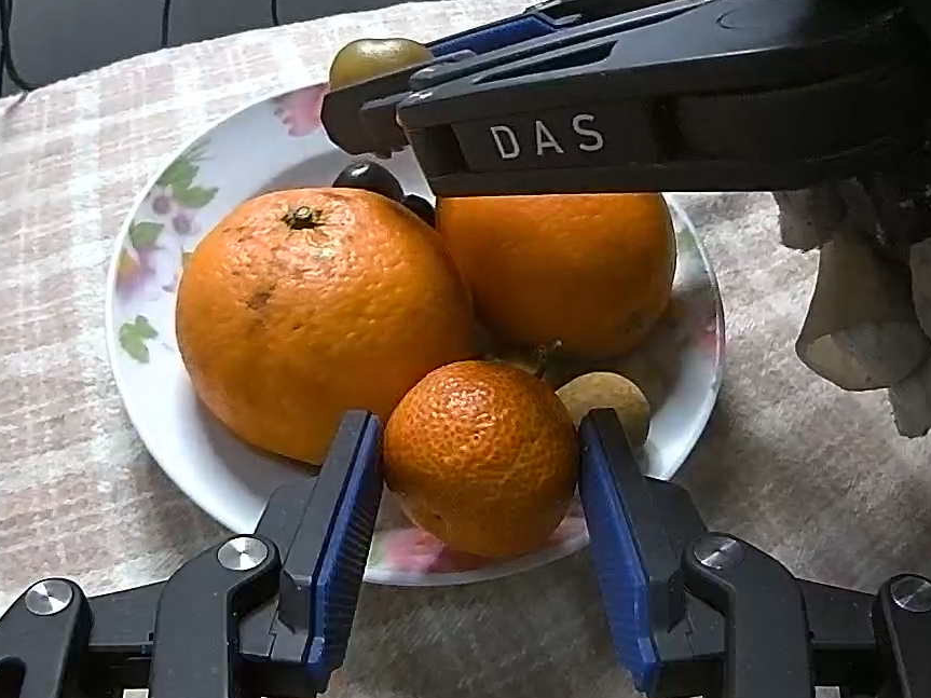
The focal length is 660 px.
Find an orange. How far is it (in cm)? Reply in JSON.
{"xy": [317, 302], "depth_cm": 13.4}
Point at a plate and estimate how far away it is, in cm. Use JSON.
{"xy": [269, 146], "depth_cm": 21.8}
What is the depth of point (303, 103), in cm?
22.7
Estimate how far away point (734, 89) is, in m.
0.076
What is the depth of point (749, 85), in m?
0.075
